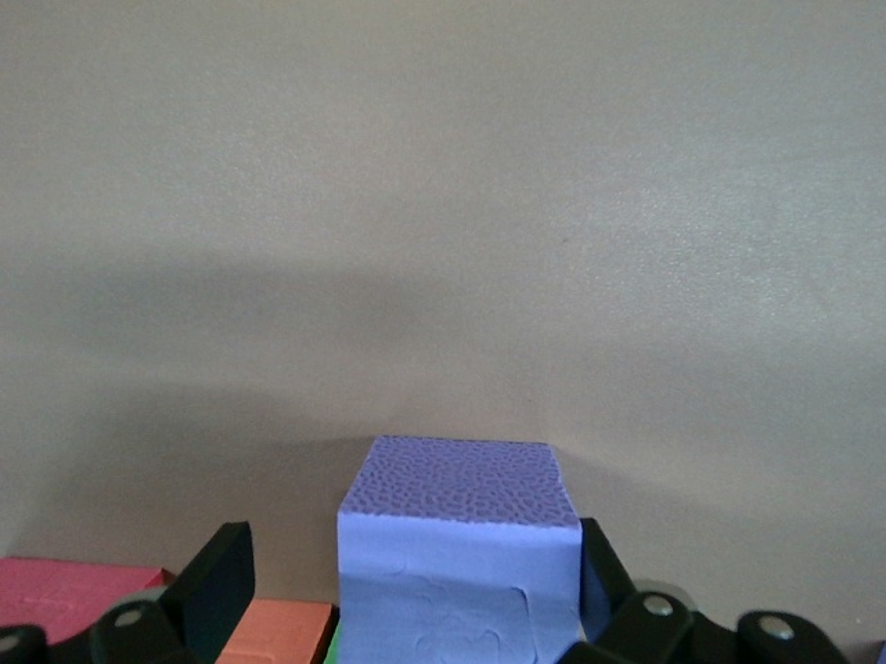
Input: In the wrist view, how should the gripper be shifted to sit in line with the orange block located at (278, 632)?
Output: 4.8 cm to the left, 4.8 cm down
Input: From this vantage point, how far off is the orange block located at (278, 632)?
Output: 18.8 cm
